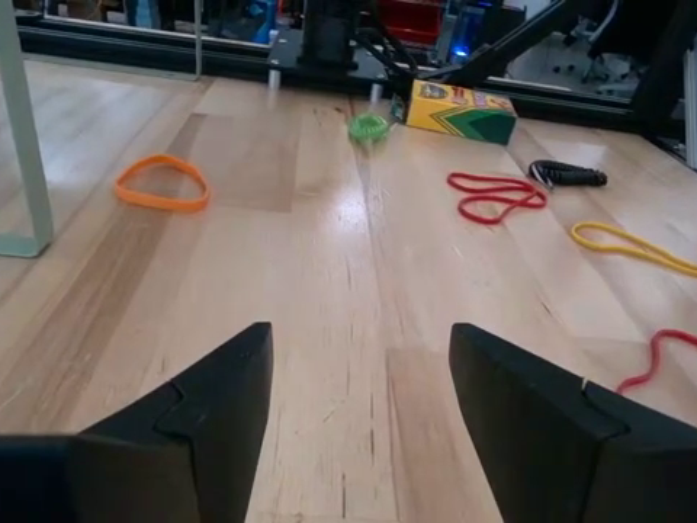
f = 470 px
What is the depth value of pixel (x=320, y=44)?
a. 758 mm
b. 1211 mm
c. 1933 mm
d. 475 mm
d.
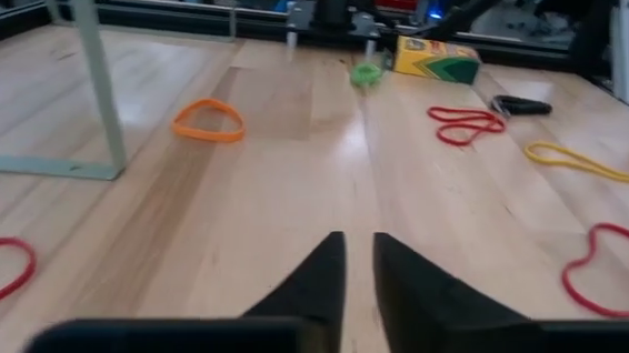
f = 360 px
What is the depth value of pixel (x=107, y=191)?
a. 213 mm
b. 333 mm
a.
